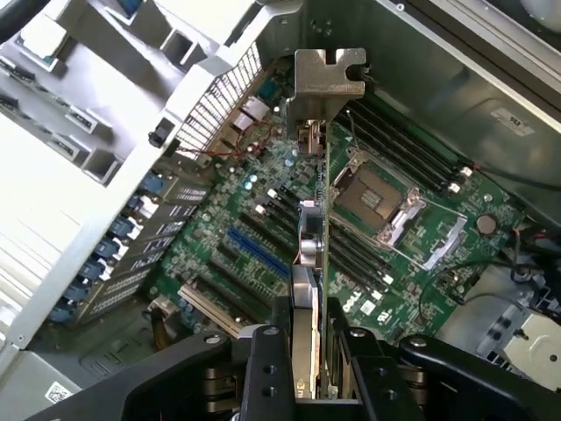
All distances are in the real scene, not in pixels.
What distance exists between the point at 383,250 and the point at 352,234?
0.119ft

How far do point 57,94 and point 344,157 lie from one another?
1.112 feet

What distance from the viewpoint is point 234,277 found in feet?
1.217

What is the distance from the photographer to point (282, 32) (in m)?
0.268

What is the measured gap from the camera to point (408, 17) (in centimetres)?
21.5

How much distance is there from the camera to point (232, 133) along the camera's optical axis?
0.356 m

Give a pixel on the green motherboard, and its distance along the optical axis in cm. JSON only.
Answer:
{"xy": [263, 210], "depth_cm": 35.3}

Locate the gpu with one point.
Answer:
(310, 255)

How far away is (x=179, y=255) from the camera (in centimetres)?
37.9

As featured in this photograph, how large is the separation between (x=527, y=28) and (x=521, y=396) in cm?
22.7

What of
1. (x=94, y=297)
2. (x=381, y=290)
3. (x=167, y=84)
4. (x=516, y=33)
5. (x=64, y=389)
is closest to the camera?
(x=516, y=33)

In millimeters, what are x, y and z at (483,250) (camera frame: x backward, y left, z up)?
(-359, -214, -38)

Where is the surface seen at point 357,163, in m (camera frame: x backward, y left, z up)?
(-0.361, -0.081, 0.053)

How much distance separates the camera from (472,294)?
1.216 feet

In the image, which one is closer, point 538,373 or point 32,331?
point 32,331

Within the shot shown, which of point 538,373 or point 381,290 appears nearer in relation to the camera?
point 538,373

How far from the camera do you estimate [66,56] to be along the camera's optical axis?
0.396 m

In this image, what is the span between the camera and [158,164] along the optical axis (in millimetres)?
261

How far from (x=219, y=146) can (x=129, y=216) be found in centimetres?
12.8
